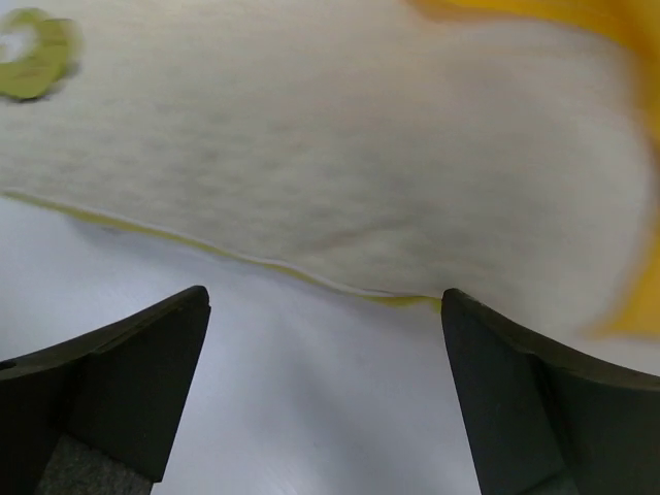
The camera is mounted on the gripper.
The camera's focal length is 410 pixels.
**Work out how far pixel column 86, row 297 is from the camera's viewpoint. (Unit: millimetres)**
roughly 274 millimetres

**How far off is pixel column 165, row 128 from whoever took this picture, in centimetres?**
roughly 28 centimetres

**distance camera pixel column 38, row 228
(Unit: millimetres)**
roughly 280 millimetres

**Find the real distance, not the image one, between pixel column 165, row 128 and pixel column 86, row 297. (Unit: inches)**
roughly 5 inches

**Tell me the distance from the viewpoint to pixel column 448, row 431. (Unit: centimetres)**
roughly 26 centimetres

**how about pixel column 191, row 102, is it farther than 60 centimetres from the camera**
no

